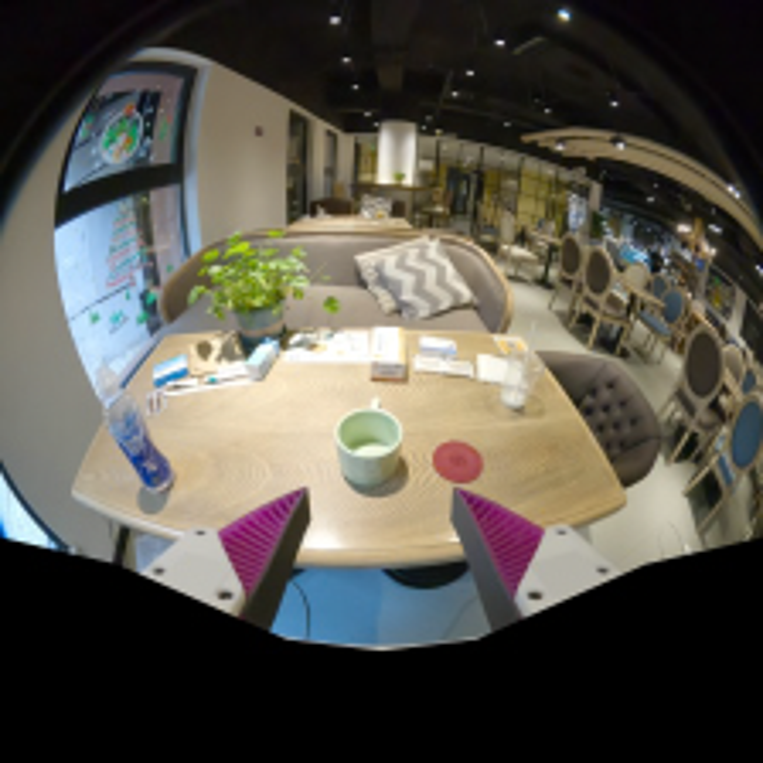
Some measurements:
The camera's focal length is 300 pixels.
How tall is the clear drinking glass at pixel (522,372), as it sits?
4.3 in
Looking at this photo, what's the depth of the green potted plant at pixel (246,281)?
23.9 in
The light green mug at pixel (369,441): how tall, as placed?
3.2 in
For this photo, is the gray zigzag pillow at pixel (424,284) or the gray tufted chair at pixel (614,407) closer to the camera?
The gray tufted chair
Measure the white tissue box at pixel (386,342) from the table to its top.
2.0 in
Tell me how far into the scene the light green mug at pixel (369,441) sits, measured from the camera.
19.7 in
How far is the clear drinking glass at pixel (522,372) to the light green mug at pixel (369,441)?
12.8 in
